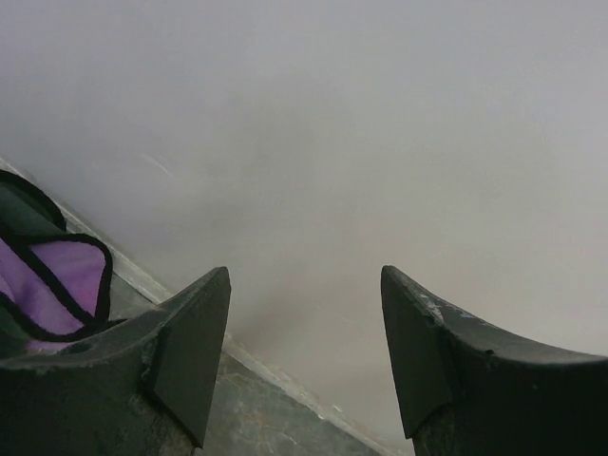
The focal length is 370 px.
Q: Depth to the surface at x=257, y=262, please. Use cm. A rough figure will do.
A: 31 centimeters.
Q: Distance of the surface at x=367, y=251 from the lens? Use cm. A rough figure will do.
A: 27 centimeters.
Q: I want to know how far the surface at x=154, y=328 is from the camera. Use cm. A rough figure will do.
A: 9 centimeters.
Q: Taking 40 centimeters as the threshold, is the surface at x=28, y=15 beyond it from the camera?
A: Nope.
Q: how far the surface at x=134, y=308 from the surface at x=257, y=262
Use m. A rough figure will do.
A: 0.14 meters.
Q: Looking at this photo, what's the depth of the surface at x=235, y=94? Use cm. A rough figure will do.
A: 22 centimeters.
